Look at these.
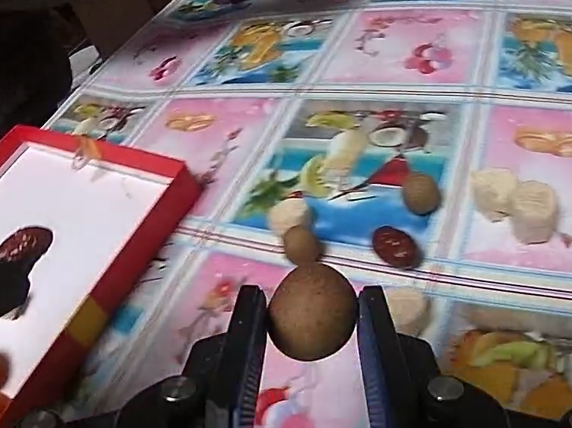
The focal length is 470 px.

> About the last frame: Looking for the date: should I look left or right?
left
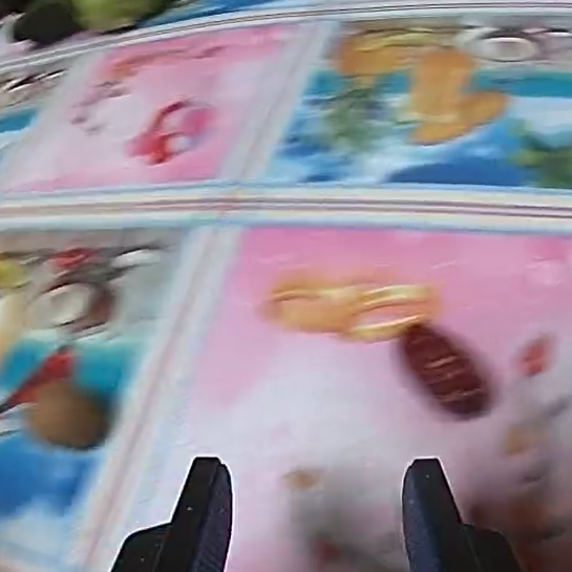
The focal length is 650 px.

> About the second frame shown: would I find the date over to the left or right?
right
